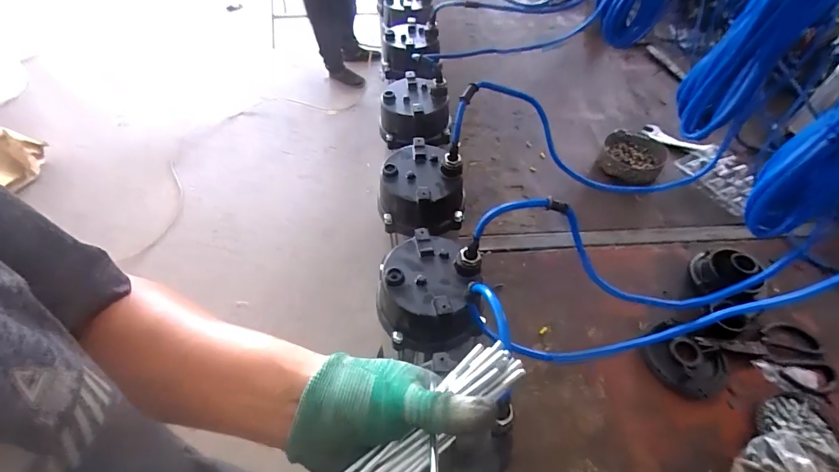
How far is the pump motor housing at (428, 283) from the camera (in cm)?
46.4
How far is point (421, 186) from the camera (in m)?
0.519
